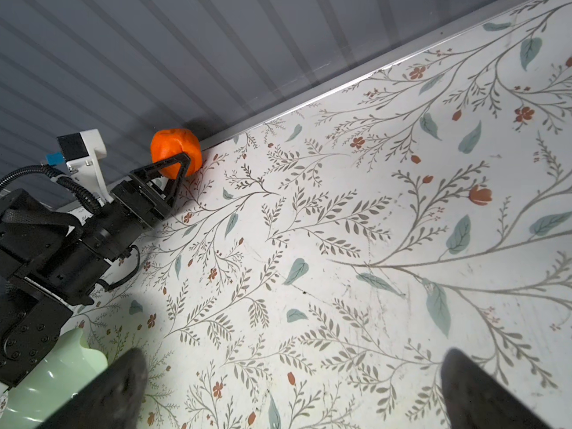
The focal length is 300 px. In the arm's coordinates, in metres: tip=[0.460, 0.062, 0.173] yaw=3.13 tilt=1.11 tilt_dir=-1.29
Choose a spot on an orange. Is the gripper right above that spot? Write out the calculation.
Orange: pixel (174, 142)
Spot straight below the gripper: (405, 380)
Offset right in the picture ≈ -0.241 m
Offset up in the picture ≈ 0.268 m
Picture right, in the arm's axes = (cos(yaw), sin(yaw)) = (cos(3.13), sin(3.13)) = (-1.000, 0.012)
Picture up, in the arm's axes = (-sin(yaw), cos(yaw)) = (-0.012, -1.000)
Move = offset right × picture right + offset up × picture up = -0.241 × (-1.000, 0.012) + 0.268 × (-0.012, -1.000) = (0.238, -0.271) m
New position = tip + move = (0.460, 0.062) + (0.238, -0.271) = (0.698, -0.209) m
Distance to move = √(0.238² + (-0.271)²) = 0.361 m
Lined up (within 0.02 m)? 0.361 ≥ 0.02, so no
